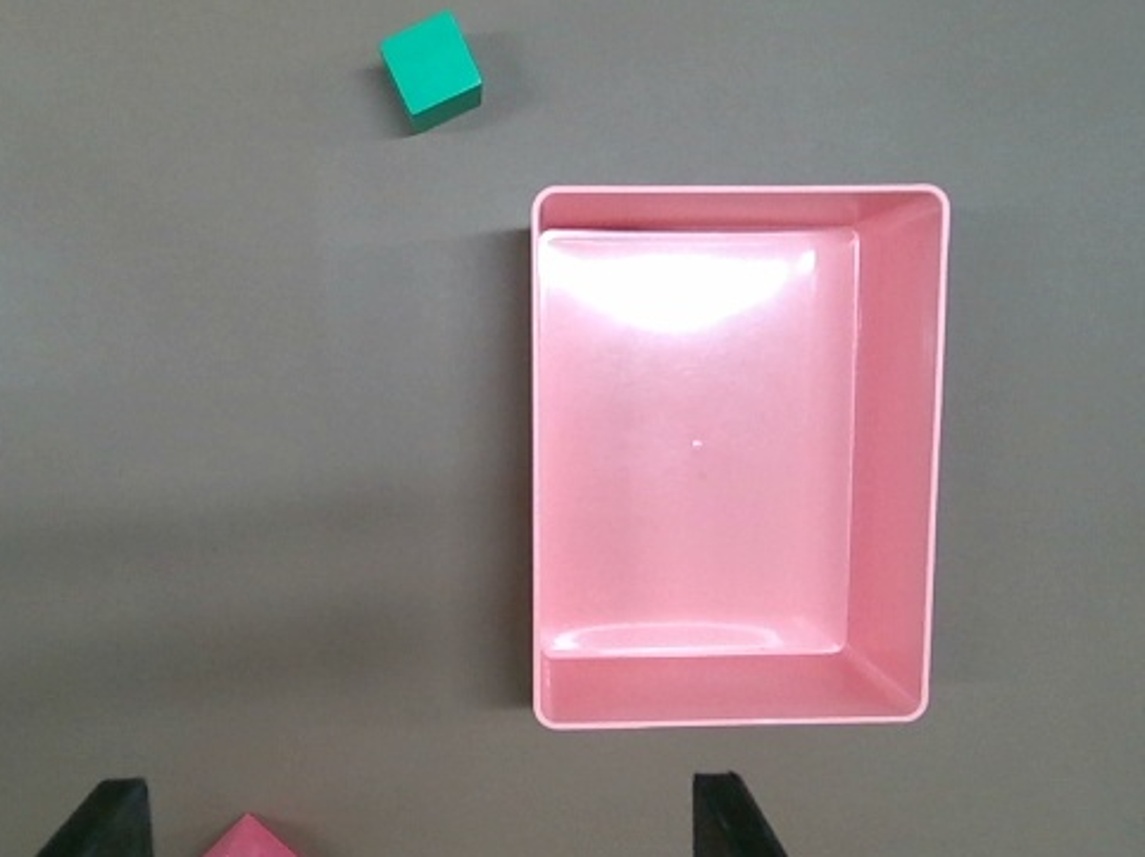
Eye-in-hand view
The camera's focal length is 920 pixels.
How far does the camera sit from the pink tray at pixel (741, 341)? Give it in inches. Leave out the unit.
24.9
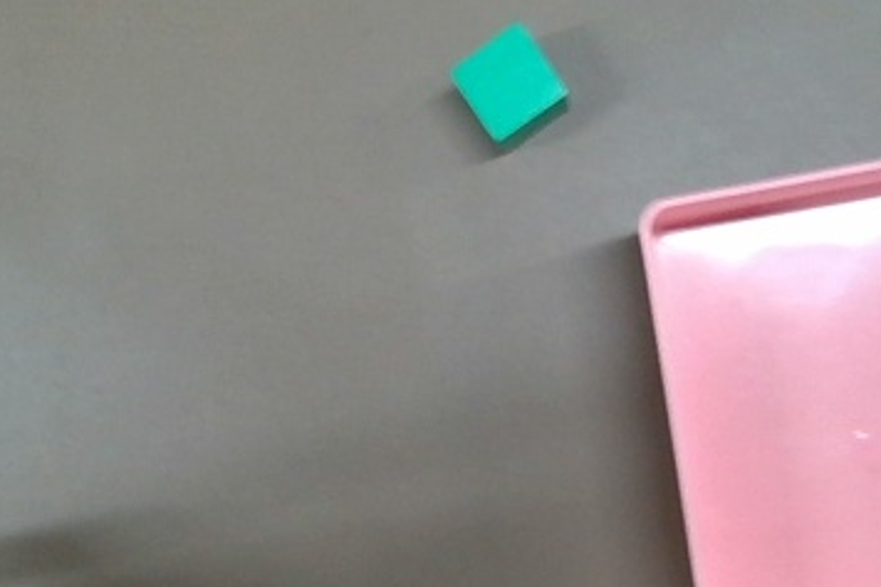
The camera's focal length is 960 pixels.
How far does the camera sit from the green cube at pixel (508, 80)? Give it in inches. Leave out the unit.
21.4
